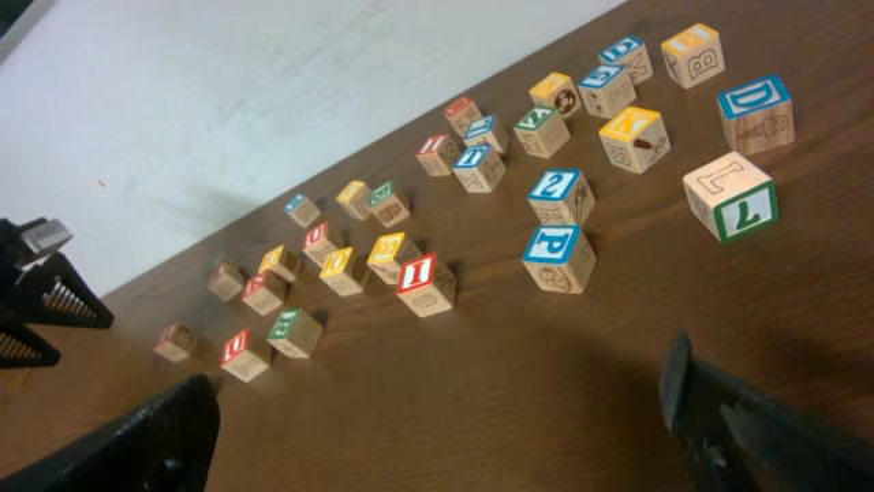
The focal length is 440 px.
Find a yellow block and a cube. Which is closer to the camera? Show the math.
Yellow block: at (699, 34), depth ≈ 32.4 cm
Cube: at (635, 141), depth ≈ 29.2 cm
Comparison: 29.2 < 32.4
Answer: cube
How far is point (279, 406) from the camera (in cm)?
35.5
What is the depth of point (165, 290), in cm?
70.1
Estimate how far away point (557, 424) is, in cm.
22.4
